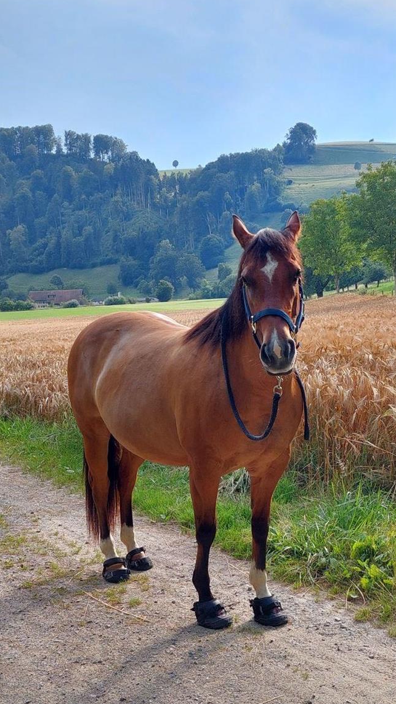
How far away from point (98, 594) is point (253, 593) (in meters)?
1.14

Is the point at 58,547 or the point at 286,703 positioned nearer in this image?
the point at 286,703

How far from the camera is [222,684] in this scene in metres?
2.74

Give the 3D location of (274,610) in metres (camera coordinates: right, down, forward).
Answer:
(0.49, 1.67, 3.30)

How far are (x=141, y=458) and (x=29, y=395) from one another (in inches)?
233

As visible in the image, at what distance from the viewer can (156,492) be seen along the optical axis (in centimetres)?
570

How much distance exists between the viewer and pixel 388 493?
482 cm

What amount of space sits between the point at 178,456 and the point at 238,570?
1.12m

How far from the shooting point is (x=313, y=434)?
5.93 m

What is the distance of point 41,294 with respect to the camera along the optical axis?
73602mm

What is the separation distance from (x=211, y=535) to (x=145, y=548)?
1.40 metres

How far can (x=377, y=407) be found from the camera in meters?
5.47

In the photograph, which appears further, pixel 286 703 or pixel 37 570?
pixel 37 570

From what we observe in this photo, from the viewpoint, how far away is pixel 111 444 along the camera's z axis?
14.9 ft

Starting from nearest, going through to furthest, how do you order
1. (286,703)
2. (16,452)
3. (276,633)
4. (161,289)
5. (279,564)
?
(286,703) → (276,633) → (279,564) → (16,452) → (161,289)

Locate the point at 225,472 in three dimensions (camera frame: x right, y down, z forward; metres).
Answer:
(0.18, 0.80, 3.39)

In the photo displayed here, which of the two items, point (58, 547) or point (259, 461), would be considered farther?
point (58, 547)

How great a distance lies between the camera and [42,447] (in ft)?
25.6

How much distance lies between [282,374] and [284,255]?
661 millimetres

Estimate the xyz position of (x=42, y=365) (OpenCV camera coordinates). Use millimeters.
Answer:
(-3492, 299, 11561)

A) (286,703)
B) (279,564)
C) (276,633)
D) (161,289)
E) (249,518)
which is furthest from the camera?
(161,289)

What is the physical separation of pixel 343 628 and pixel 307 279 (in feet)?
191

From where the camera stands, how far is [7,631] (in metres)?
3.37
